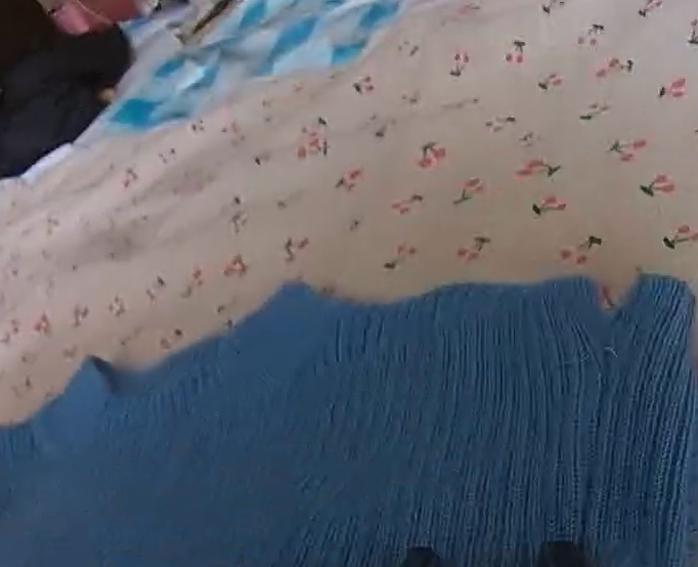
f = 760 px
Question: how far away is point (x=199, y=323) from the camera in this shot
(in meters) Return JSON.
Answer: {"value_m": 0.346}

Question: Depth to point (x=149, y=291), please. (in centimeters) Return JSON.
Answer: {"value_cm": 40.2}

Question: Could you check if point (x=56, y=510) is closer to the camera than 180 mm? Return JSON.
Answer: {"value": false}

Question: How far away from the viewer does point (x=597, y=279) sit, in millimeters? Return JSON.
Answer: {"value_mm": 227}

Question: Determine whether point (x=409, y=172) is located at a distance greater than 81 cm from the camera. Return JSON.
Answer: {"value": false}

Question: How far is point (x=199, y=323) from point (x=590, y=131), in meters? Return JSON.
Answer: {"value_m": 0.190}

